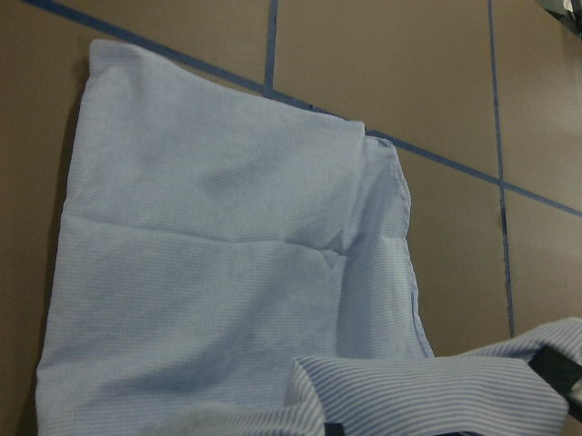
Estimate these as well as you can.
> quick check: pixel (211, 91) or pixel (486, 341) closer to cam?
Pixel (211, 91) is closer.
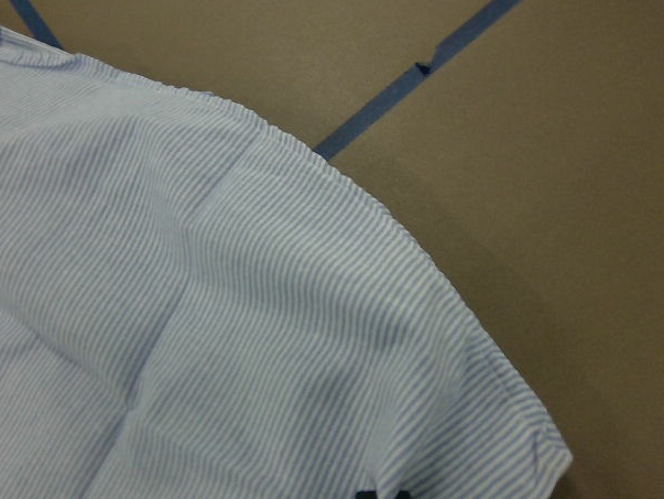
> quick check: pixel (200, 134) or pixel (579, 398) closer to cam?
Pixel (579, 398) is closer.
